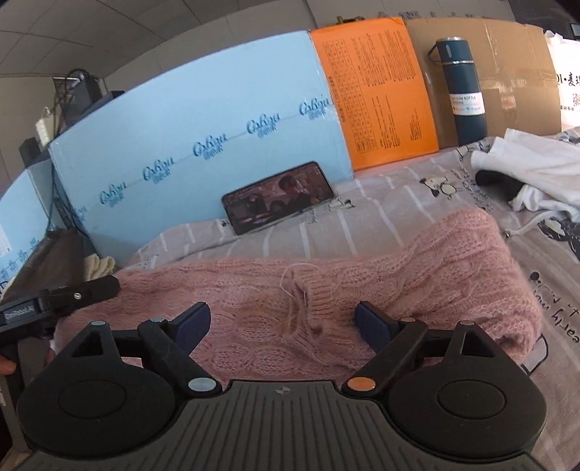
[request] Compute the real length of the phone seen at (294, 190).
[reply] I'd guess 15.8 centimeters.
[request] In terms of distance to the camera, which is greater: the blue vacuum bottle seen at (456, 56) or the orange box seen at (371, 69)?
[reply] The orange box is more distant.
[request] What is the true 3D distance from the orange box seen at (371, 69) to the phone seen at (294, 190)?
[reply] My estimate is 27.0 centimeters.
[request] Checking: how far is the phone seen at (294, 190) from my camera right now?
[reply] Somewhere near 39.7 centimeters.
